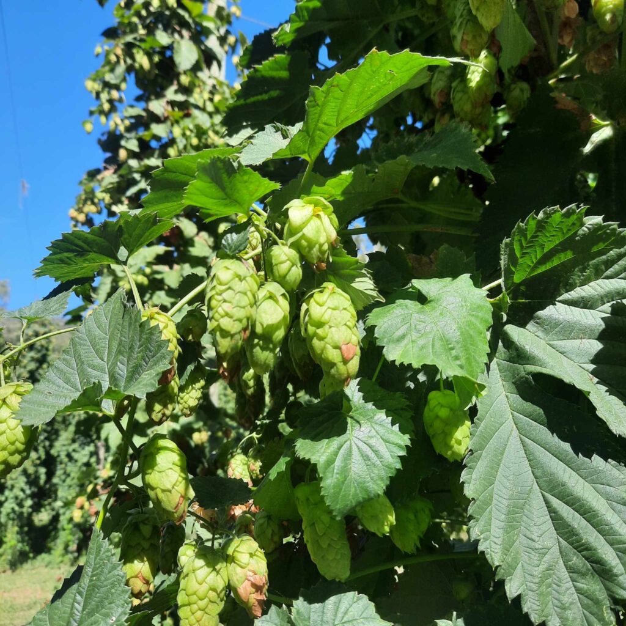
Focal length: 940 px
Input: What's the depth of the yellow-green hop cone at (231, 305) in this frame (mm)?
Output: Depth: 379 mm.
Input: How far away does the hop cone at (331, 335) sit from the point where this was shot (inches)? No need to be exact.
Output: I'd say 15 in.
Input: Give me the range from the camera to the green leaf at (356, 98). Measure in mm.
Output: Around 430 mm.
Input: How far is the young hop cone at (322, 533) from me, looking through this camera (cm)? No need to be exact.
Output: Depth: 43 cm.
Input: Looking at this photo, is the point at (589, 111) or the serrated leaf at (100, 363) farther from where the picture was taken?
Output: The more distant is the point at (589, 111).
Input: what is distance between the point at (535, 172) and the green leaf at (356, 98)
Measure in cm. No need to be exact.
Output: My estimate is 14 cm.
